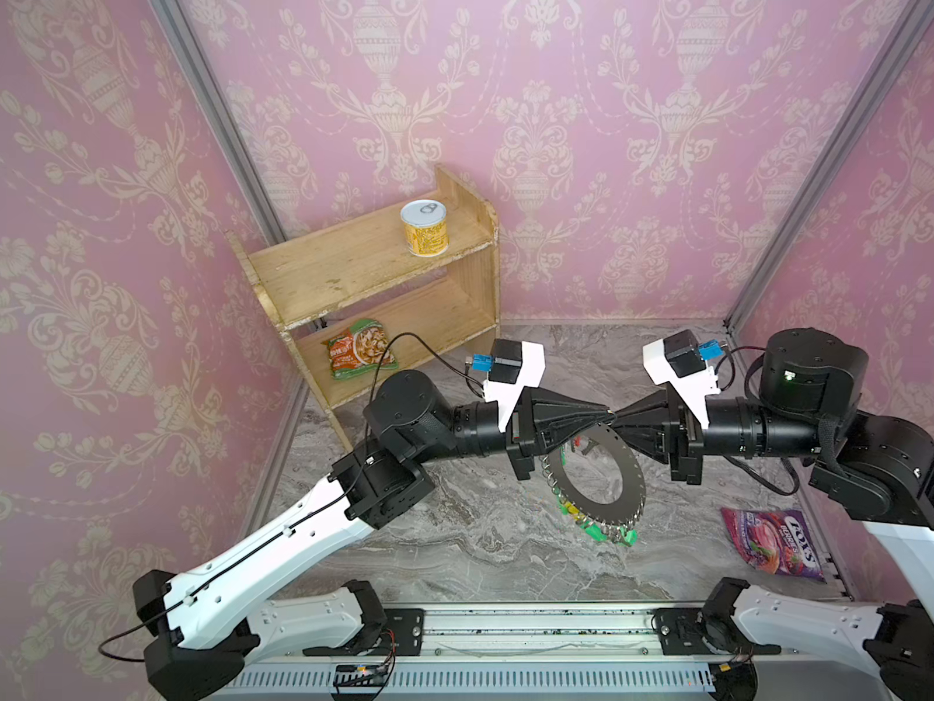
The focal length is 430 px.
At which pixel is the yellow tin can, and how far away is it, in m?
(425, 223), 0.704 m
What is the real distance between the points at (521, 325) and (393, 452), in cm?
86.7
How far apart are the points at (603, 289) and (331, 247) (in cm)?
71.5
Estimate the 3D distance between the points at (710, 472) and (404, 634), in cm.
68.5
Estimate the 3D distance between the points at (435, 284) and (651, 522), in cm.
70.3
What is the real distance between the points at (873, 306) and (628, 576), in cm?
68.1
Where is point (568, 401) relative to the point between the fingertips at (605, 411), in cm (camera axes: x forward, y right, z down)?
-0.6, -3.8, -1.1
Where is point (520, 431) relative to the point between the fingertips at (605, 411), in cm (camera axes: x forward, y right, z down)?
-3.4, -8.9, 1.5
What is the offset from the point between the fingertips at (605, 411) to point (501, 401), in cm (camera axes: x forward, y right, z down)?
0.2, -10.7, -1.1
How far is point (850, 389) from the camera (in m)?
0.338
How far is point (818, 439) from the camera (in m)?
0.390
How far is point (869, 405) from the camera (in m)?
0.814
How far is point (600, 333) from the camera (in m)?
1.217
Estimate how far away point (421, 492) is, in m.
0.449
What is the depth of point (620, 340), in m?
1.204
